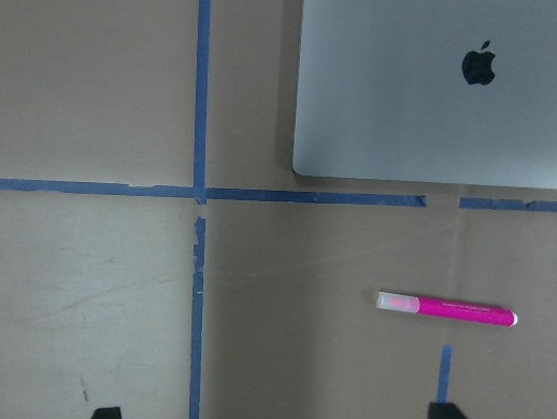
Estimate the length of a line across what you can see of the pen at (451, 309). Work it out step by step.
Real size ≈ 13.7 cm
Edge pixels: (376, 299), (517, 318)
Size in pixels = √((517 − 376)² + (318 − 299)²) = 142 px
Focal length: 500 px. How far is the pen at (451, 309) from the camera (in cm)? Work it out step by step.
Distance = focal length × real size ÷ size in pixels = 500 × 13.7 ÷ 142 = 48.2 cm
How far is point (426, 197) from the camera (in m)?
0.456
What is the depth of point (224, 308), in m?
0.463
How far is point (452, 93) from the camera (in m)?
0.431
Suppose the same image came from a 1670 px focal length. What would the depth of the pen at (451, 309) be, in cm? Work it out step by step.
Distance = focal length × real size ÷ size in pixels = 1670 × 13.7 ÷ 142 = 161.1 cm
